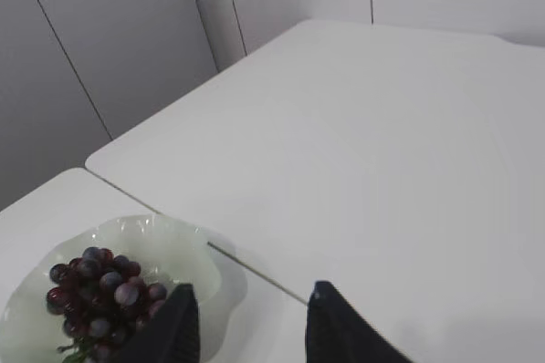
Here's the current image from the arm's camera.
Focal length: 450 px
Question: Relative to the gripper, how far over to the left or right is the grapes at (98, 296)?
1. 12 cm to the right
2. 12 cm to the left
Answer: 2. 12 cm to the left

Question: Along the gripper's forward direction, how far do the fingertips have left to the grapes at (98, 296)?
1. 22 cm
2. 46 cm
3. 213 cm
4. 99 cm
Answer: 1. 22 cm

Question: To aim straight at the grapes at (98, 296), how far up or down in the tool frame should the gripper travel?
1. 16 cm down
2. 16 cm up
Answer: 1. 16 cm down

